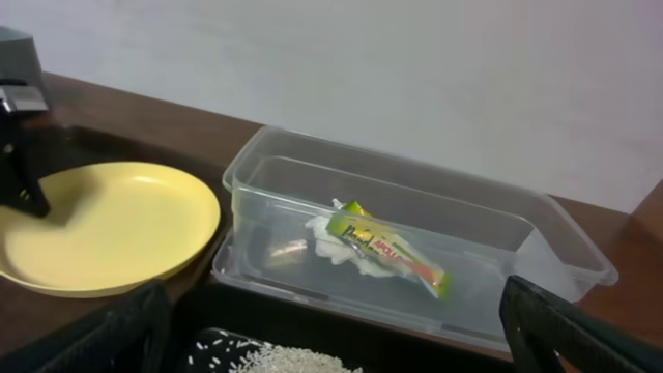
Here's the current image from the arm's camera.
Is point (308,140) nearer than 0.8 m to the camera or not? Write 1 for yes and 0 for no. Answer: 1
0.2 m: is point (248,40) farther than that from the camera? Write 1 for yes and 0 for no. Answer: 1
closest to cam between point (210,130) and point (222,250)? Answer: Point (222,250)
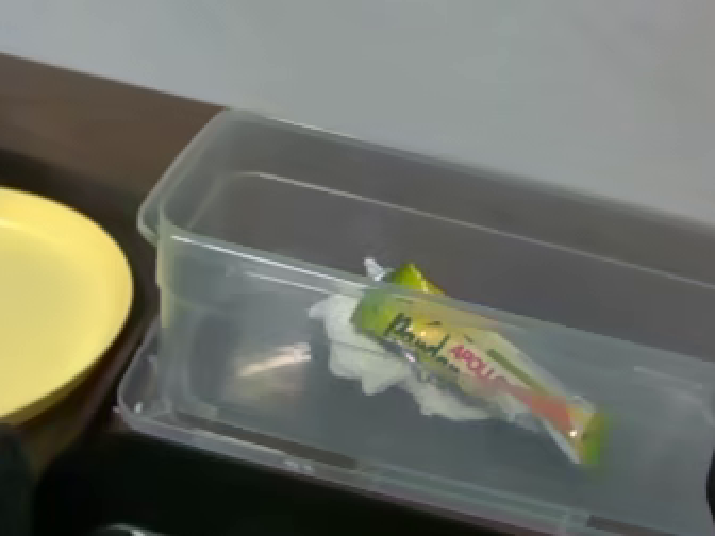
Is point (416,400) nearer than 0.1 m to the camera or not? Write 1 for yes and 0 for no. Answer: 0
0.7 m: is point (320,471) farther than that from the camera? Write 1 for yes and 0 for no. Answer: 0
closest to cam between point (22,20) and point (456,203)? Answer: Point (456,203)
